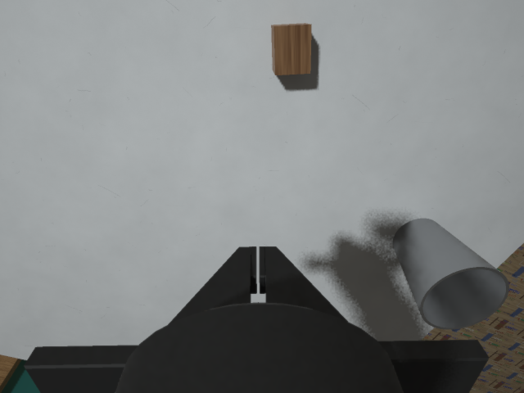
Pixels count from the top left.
finger-to-block gap	0.209 meters
the cup vertical alignment error from the gripper's centerline, hand camera	down by 0.140 meters
the spot at (400, 128) side-to-side offset from the gripper axis	right by 0.153 meters
fingertip centering move for the spot at (458, 327)	right by 0.215 meters; down by 0.217 meters
